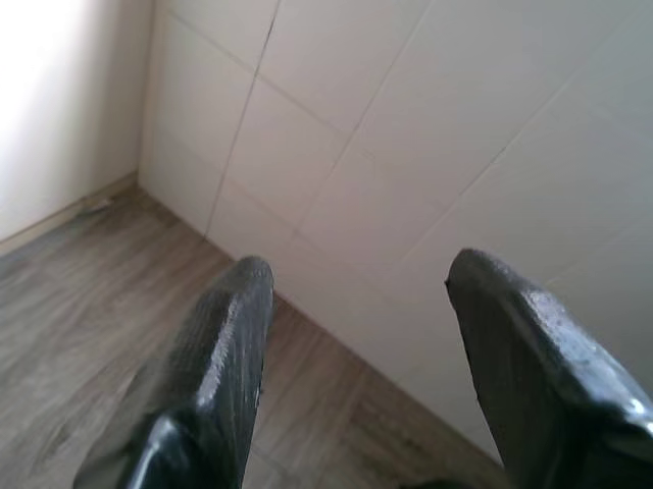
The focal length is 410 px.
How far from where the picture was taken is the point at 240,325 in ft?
0.231

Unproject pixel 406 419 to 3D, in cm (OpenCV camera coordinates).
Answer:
(18.2, 40.6, 93.9)

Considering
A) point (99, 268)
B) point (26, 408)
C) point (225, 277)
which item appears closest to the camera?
point (225, 277)

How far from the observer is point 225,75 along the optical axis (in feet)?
2.346

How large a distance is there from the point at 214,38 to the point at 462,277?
71.0 cm

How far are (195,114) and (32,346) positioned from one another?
0.511 metres

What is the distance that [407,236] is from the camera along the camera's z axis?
726 mm

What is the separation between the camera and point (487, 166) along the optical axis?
592mm

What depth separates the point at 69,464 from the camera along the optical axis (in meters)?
0.635

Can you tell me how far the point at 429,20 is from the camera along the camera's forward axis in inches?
20.51

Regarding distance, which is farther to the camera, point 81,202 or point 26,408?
point 81,202

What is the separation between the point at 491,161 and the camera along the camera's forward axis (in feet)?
1.918

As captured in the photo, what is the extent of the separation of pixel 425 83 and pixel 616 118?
23.4 centimetres

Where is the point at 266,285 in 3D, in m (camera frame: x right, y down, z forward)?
(-0.014, 0.010, 0.094)

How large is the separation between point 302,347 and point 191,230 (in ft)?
1.273

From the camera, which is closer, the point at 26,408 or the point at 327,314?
the point at 26,408

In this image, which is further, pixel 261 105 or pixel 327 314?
pixel 327 314

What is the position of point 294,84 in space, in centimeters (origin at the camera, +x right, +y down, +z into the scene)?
(-5.1, -25.1, 65.9)

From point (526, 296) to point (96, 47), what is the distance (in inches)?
30.82

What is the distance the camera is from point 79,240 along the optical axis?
0.874m

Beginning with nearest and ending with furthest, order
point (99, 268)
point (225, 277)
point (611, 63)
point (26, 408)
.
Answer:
1. point (225, 277)
2. point (611, 63)
3. point (26, 408)
4. point (99, 268)

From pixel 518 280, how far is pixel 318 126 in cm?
64.0

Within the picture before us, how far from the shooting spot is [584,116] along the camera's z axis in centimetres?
50.6
